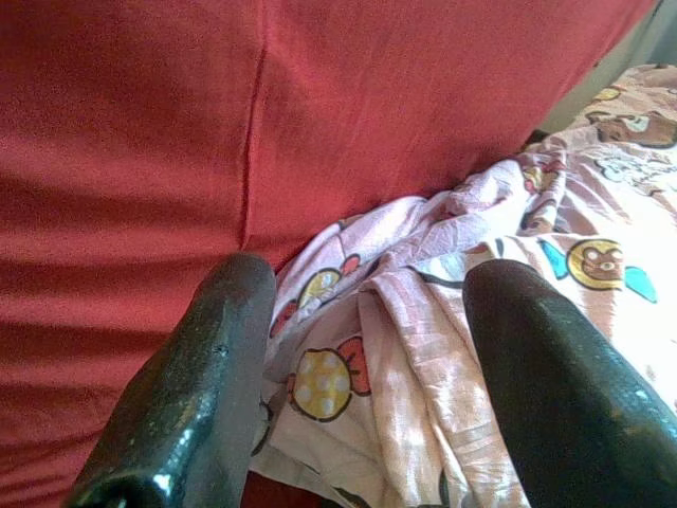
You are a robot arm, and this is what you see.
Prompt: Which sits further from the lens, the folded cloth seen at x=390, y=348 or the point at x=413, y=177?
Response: The point at x=413, y=177.

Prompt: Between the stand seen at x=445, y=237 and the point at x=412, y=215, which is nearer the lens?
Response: No stand visible.

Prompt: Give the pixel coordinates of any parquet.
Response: Not found.

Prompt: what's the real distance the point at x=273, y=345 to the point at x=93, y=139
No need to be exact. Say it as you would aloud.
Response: Twenty-nine centimetres.

